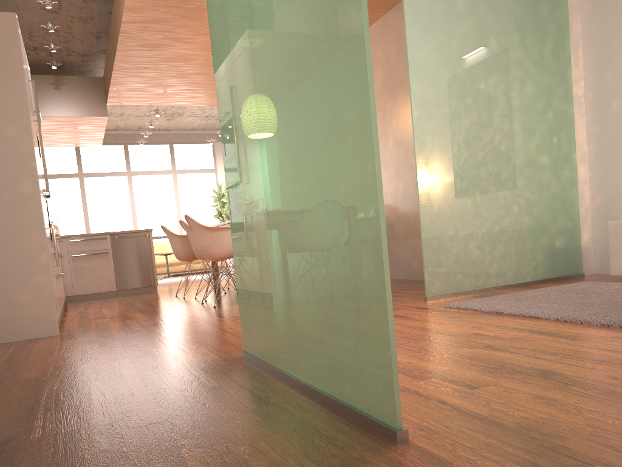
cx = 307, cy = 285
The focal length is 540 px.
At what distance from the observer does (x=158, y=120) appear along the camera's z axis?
11.5 meters

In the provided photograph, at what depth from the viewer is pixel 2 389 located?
229 cm

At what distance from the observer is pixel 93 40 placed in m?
7.04

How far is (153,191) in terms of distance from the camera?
40.9 feet

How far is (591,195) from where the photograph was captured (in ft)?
14.8

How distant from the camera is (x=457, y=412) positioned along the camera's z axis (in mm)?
1463

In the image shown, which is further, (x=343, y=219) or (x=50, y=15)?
(x=50, y=15)

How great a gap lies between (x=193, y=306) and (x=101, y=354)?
222 centimetres

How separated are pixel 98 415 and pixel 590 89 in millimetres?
4485

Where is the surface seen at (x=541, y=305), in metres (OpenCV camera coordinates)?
(1.32, 0.11, 3.03)

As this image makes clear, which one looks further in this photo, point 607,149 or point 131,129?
point 131,129

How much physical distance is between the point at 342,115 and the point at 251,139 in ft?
2.45

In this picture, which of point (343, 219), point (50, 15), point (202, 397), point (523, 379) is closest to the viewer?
point (343, 219)

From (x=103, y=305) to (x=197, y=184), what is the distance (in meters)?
7.15

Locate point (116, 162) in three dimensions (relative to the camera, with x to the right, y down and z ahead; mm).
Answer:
(-4295, -2775, 12113)

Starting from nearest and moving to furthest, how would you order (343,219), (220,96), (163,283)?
(343,219) < (220,96) < (163,283)

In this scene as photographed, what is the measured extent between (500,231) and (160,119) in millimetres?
9202

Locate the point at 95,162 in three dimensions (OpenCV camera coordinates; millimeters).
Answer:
(-4705, -2735, 11935)

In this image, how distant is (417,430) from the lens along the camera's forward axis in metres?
1.36

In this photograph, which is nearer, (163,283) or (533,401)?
(533,401)

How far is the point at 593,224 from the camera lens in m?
4.51

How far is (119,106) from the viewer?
10150mm

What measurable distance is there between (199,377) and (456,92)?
2.90m
